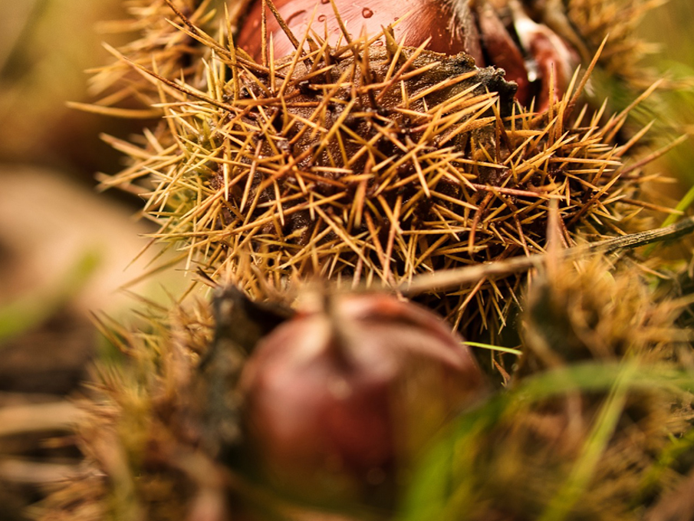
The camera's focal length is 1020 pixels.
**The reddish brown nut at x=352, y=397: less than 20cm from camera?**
Yes

